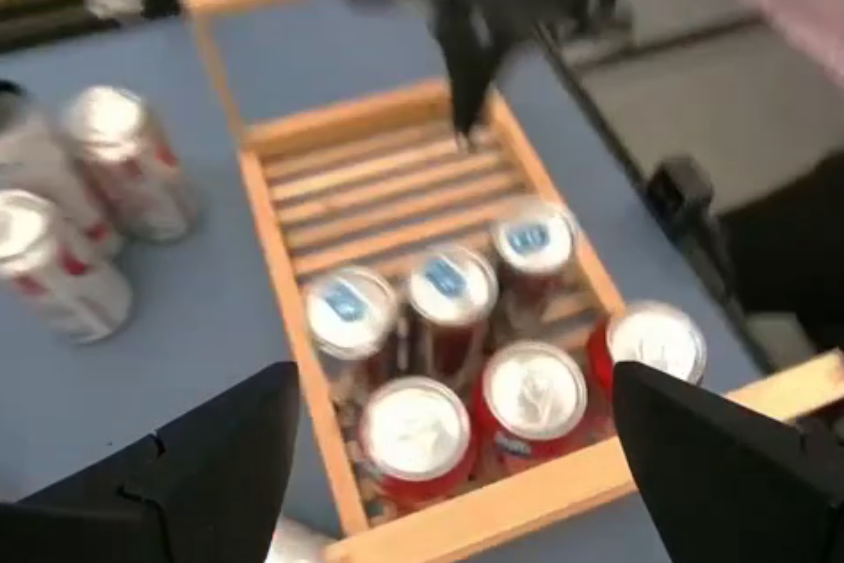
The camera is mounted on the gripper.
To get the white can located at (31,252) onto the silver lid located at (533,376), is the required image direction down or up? Down.
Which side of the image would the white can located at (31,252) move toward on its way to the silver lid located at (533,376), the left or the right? Right.
